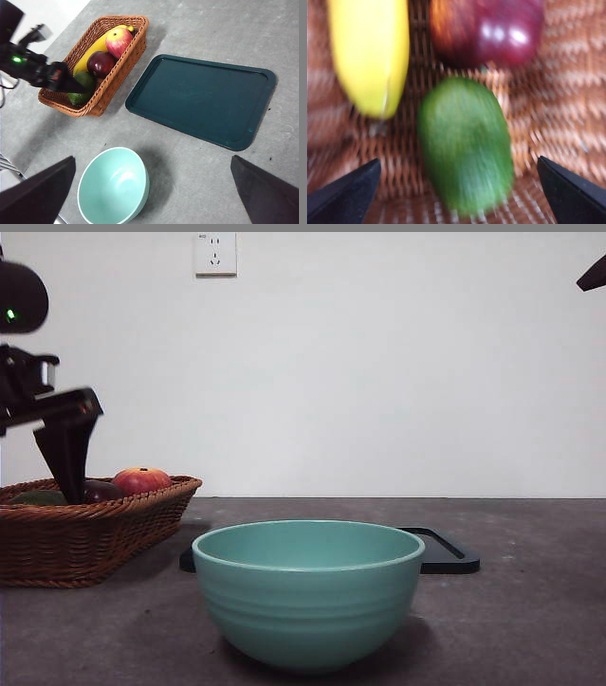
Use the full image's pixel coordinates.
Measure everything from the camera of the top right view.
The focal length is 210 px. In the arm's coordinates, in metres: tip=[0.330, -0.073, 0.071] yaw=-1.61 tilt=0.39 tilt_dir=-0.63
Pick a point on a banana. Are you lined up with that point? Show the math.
Banana: pixel (370, 51)
Where the gripper would land: (461, 163)
Error right in the image ≈ -0.046 m
Error up in the image ≈ 0.060 m
Image right, in the arm's axes = (cos(yaw), sin(yaw)) = (cos(-1.61), sin(-1.61)) = (-0.039, -0.999)
Image up, in the arm's axes = (-sin(yaw), cos(yaw)) = (0.999, -0.039)
Move = error right · image right + error up · image up = -0.046 · (-0.039, -0.999) + 0.060 · (0.999, -0.039) = (0.062, 0.044) m
New position = tip + move = (0.330, -0.073) + (0.062, 0.044) = (0.392, -0.029) m
Distance to move = √(0.062² + 0.044²) = 0.076 m
Lined up (within 0.02 m)? 0.076 ≥ 0.02, so no
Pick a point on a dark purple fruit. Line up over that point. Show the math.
Dark purple fruit: pixel (493, 29)
Where the gripper would land: (461, 163)
Error right in the image ≈ 0.011 m
Error up in the image ≈ 0.069 m
Image right, in the arm's axes = (cos(yaw), sin(yaw)) = (cos(-1.61), sin(-1.61)) = (-0.039, -0.999)
Image up, in the arm's axes = (-sin(yaw), cos(yaw)) = (0.999, -0.039)
Move = error right · image right + error up · image up = 0.011 · (-0.039, -0.999) + 0.069 · (0.999, -0.039) = (0.069, -0.014) m
New position = tip + move = (0.330, -0.073) + (0.069, -0.014) = (0.399, -0.087) m
Distance to move = √(0.069² + (-0.014)²) = 0.070 m
Lined up before moving (within 0.02 m)? 0.070 ≥ 0.02, so no
